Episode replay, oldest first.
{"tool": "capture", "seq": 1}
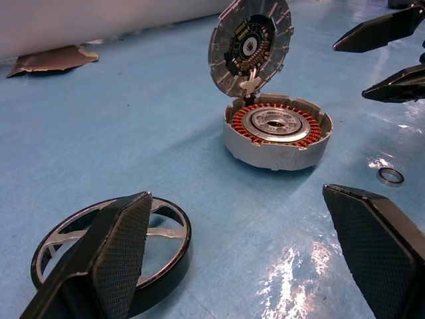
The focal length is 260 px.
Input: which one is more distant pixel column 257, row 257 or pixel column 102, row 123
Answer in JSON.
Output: {"estimate": "pixel column 102, row 123"}
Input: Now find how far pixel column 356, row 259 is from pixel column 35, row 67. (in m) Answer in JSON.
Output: {"estimate_m": 0.424}
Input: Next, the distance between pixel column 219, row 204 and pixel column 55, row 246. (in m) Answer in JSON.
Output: {"estimate_m": 0.105}
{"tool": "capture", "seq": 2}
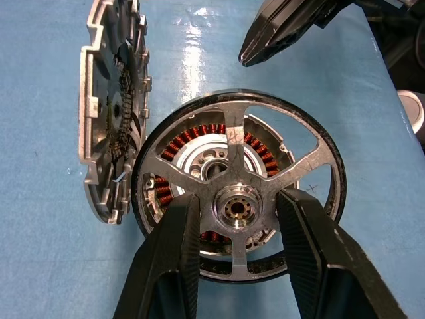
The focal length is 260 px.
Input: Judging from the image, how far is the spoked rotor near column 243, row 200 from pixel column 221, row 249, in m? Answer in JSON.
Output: {"estimate_m": 0.027}
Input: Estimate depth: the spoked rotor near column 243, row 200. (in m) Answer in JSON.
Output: {"estimate_m": 0.096}
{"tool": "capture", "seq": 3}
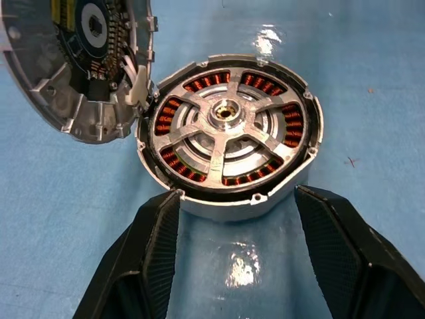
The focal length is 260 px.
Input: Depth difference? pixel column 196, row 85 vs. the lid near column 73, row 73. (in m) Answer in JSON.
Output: {"estimate_m": 0.052}
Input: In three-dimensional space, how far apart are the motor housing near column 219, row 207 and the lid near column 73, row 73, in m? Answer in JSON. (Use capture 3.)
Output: {"estimate_m": 0.075}
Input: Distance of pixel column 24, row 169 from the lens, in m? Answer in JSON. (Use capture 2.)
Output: {"estimate_m": 0.169}
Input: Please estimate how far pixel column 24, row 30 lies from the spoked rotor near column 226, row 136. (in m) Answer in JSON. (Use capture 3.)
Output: {"estimate_m": 0.082}
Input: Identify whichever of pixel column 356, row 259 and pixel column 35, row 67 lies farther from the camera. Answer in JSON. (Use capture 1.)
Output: {"estimate": "pixel column 35, row 67"}
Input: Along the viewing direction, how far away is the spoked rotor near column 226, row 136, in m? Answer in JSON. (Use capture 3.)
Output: {"estimate_m": 0.123}
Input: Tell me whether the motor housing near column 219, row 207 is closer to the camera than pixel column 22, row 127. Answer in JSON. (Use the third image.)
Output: {"estimate": true}
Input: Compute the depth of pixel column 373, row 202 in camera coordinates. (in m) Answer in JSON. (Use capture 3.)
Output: {"estimate_m": 0.134}
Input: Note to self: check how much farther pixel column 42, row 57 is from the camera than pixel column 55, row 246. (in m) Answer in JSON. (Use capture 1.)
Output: {"estimate_m": 0.238}
